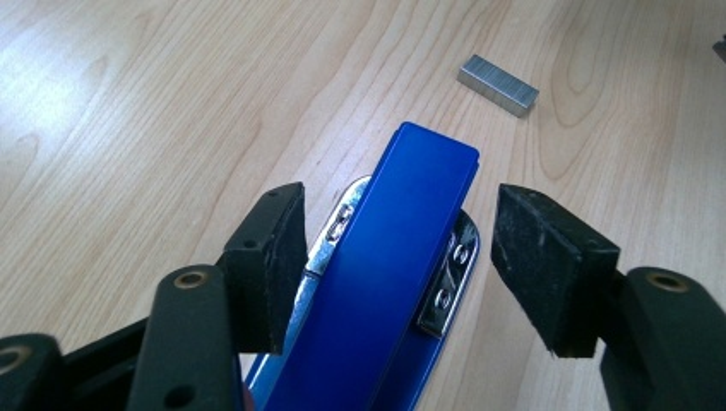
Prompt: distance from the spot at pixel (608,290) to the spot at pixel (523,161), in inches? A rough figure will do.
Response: 4 in

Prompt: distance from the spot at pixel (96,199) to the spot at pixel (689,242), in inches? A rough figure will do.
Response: 10 in

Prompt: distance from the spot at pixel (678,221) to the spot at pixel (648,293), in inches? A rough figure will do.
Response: 5 in

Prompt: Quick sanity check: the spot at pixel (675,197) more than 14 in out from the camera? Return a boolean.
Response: false

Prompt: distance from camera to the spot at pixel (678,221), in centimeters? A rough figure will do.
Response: 15 cm

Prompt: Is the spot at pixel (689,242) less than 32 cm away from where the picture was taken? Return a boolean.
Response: true

